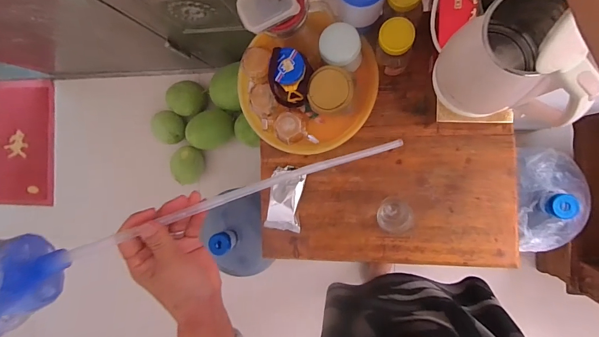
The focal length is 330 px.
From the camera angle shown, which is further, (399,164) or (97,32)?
(97,32)

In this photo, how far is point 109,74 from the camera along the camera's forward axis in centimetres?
150.5

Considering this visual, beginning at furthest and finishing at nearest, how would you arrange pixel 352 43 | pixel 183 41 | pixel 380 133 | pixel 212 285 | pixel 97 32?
pixel 97 32 → pixel 183 41 → pixel 380 133 → pixel 352 43 → pixel 212 285

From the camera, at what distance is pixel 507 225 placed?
26.54 inches

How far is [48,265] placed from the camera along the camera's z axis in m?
0.31

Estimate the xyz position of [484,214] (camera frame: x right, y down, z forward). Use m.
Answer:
(0.393, 0.098, 0.679)

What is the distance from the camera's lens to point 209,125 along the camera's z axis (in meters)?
1.25

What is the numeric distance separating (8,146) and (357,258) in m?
1.60

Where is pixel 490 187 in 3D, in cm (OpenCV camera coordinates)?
(40.7, 4.0, 68.0)

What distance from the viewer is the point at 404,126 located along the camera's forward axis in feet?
2.39

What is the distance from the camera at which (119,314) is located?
1.65 m

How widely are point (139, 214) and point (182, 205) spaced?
0.04 meters

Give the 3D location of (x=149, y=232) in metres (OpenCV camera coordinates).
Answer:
(-0.145, 0.062, 0.333)

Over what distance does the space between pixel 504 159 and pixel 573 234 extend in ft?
1.13

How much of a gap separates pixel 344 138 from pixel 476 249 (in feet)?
1.22

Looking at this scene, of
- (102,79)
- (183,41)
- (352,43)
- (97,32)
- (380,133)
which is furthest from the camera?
(102,79)

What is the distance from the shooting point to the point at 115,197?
1.62 meters

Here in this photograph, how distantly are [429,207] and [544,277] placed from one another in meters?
0.60

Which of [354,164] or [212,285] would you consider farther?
[354,164]

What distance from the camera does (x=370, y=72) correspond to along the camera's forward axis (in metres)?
0.71

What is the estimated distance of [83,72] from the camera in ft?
4.82

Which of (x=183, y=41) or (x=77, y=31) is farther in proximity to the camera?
(x=77, y=31)

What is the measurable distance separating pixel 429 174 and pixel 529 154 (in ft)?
0.99
